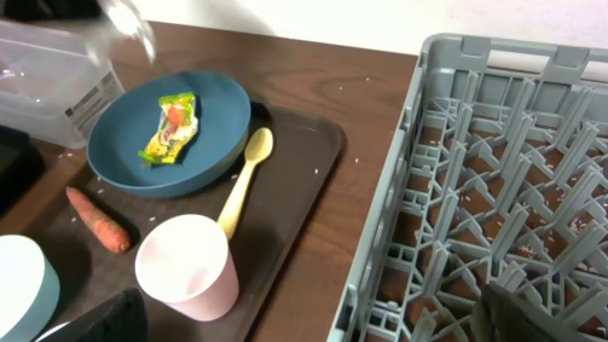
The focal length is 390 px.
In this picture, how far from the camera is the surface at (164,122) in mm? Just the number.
518
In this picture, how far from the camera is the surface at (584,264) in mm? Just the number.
346
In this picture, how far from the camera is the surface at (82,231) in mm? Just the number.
445
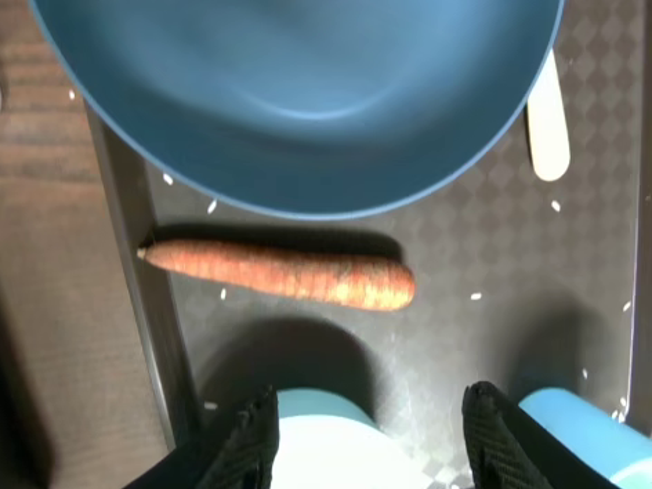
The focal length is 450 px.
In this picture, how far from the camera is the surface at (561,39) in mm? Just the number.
228
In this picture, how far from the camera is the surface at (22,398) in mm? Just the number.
232
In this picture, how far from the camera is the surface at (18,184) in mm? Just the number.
212
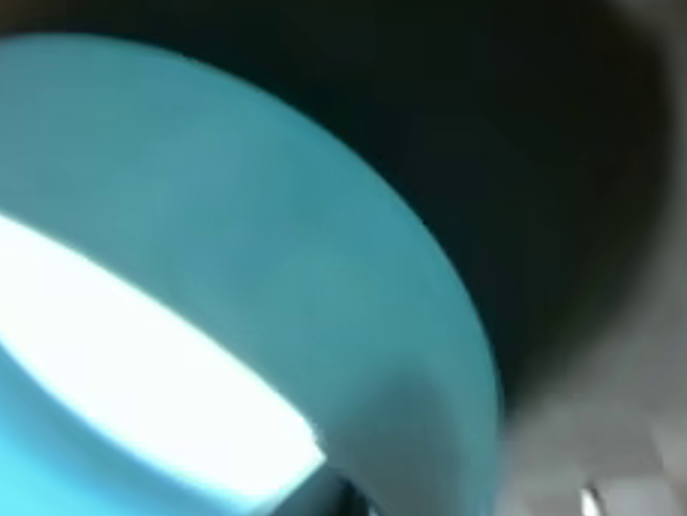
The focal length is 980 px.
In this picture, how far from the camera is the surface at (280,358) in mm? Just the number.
90
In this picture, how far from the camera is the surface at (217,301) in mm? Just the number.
90
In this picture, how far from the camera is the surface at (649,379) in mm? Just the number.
131
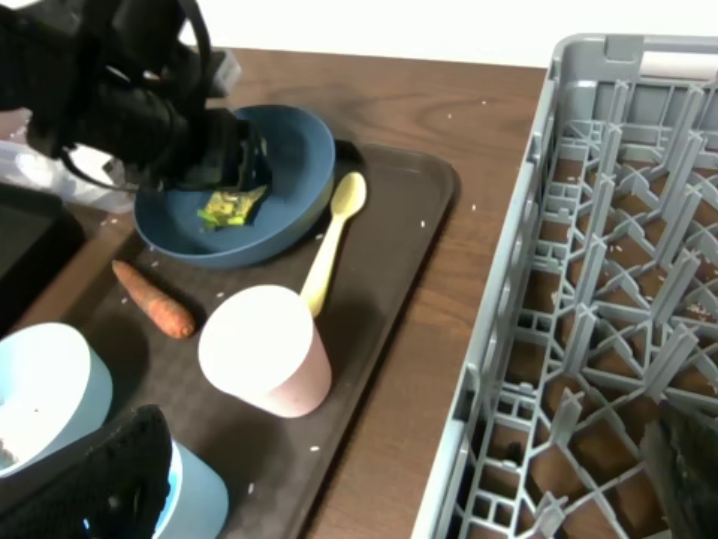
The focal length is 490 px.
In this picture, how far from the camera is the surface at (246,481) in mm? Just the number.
353
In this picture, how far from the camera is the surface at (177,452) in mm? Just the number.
287
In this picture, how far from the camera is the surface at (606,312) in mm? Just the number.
345
